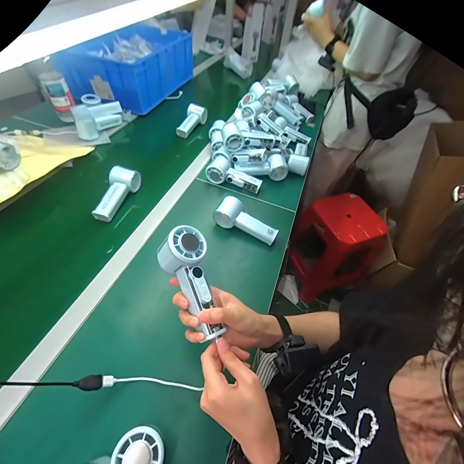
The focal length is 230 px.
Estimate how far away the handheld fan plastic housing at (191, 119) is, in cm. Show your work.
Opposite edges: (201, 106), (183, 138)
Physical span ≈ 12.7 cm
Apparent span = sqrt((201 - 183)^2 + (138 - 106)^2) = 37 px
Depth = focal length * physical span / apparent span = 230 * 12.7 / 37 = 78.9 cm
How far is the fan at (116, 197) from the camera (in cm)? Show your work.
Opposite edges: (129, 169), (105, 222)
Physical span ≈ 14.0 cm
Apparent span = sqrt((129 - 105)^2 + (222 - 169)^2) = 58 px
Depth = focal length * physical span / apparent span = 230 * 14.0 / 58 = 55.5 cm
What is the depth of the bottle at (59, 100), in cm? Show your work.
Opposite edges: (47, 72), (71, 122)
Physical span ≈ 17.8 cm
Apparent span = sqrt((71 - 47)^2 + (122 - 72)^2) = 55 px
Depth = focal length * physical span / apparent span = 230 * 17.8 / 55 = 74.4 cm
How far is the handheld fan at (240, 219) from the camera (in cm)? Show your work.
Opposite edges: (219, 204), (272, 244)
Physical span ≈ 15.3 cm
Apparent span = sqrt((272 - 219)^2 + (244 - 204)^2) = 66 px
Depth = focal length * physical span / apparent span = 230 * 15.3 / 66 = 53.3 cm
